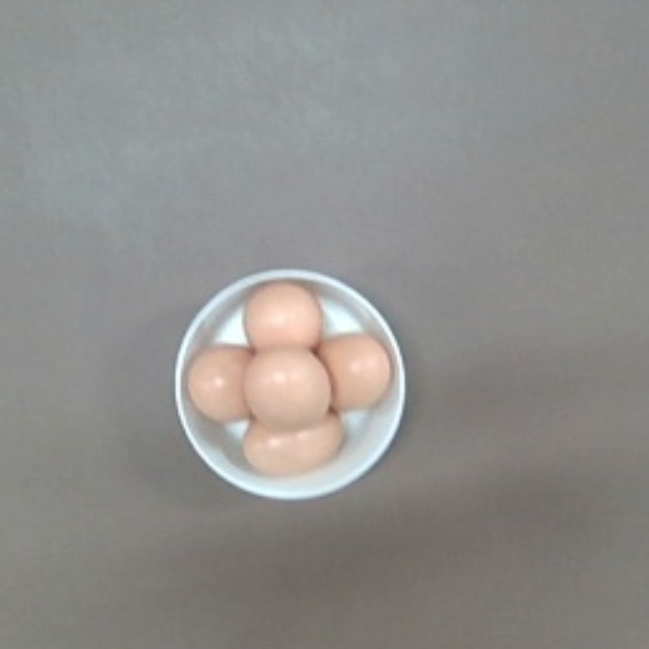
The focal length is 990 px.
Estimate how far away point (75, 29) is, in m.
0.525
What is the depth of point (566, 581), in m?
0.578
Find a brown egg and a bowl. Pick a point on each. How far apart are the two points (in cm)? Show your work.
Brown egg: pixel (281, 451), depth ≈ 51.7 cm
Bowl: pixel (349, 311), depth ≈ 52.2 cm
Difference in the image plane ≈ 8.2 cm
Depth difference = 52.2 - 51.7 = 0.5 cm
Distance = √(difference in the image plane² + depth difference²) = √(8.2² + 0.5²) = 8.2 cm
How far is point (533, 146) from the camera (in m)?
0.537
